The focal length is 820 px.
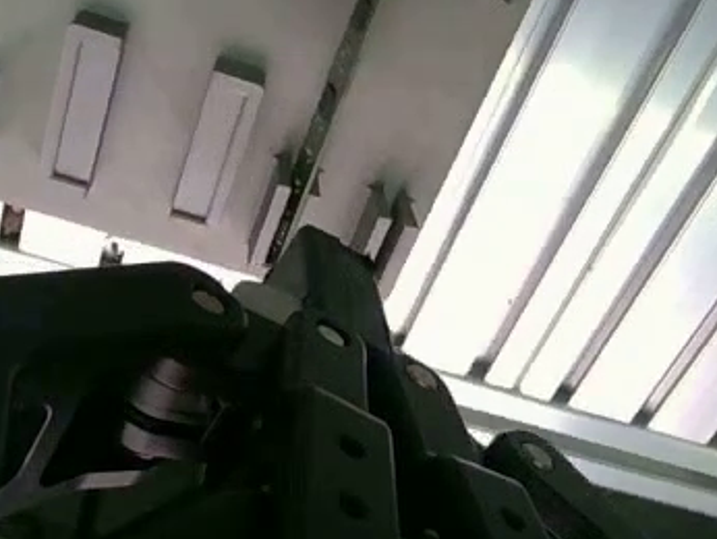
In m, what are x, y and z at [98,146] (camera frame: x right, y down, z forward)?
(-0.089, -0.042, 0.277)

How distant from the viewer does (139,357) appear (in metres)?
0.102

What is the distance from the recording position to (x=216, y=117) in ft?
0.895

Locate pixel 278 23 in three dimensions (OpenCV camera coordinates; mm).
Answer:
(-26, -79, 270)

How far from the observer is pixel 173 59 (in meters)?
0.272

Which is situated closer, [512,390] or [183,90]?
[183,90]

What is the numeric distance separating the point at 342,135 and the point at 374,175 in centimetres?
1.9

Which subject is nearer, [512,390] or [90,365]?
[90,365]

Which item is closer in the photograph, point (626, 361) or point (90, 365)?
point (90, 365)

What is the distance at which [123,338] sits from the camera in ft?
0.323

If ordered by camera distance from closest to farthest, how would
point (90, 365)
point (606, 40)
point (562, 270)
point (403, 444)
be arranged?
point (90, 365), point (403, 444), point (606, 40), point (562, 270)

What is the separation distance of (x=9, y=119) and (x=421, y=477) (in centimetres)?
22.6

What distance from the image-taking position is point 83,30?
0.254 m

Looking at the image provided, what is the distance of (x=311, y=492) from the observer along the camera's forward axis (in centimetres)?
8.2

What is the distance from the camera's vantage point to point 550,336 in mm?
349

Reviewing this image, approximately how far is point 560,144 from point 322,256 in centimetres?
17.2

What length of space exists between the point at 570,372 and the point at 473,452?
25.2 centimetres

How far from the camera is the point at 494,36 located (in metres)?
0.279

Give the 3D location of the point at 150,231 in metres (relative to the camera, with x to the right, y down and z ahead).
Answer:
(-0.077, -0.014, 0.301)

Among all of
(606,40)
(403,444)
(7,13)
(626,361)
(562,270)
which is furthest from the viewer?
(626,361)

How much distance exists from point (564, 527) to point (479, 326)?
230 millimetres

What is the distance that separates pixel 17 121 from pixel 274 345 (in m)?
0.197

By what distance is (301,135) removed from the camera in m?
0.289
